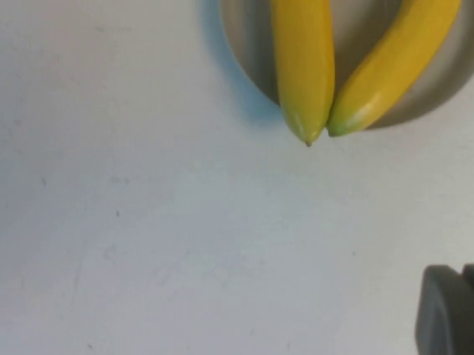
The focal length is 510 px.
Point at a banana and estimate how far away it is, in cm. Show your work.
Location: (304, 49)
Opposite edges: (276, 74), (334, 69)
Span in the image = √((334 - 276)² + (74 - 69)²) = 58 px
Real span ≈ 3.6 cm
Distance from the camera = focal length · real span / span in the image = 510 · 3.6 / 58 = 31.7 cm
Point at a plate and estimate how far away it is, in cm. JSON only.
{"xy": [362, 21], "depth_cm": 36.5}
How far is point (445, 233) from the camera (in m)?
0.36
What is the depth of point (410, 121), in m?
0.35
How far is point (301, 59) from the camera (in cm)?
31.0
